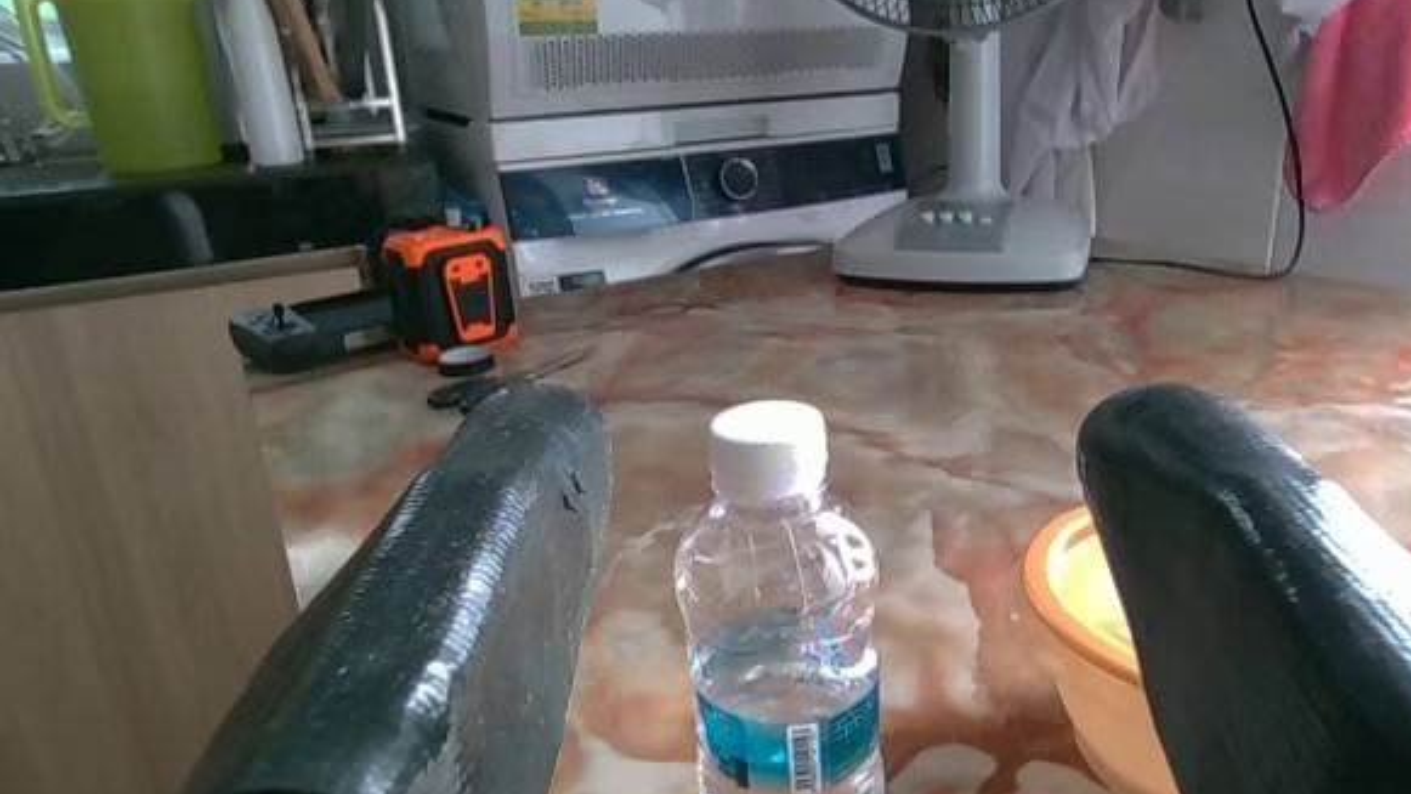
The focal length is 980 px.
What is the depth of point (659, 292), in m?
0.896
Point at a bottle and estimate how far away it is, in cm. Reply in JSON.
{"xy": [785, 681], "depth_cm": 24.2}
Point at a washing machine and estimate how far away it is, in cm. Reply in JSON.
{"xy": [654, 13], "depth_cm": 108.5}
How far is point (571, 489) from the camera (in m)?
0.088
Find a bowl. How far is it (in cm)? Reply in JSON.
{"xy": [1098, 630], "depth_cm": 27.8}
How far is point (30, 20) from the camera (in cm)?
102.7
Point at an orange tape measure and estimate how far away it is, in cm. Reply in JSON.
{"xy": [450, 287], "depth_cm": 71.6}
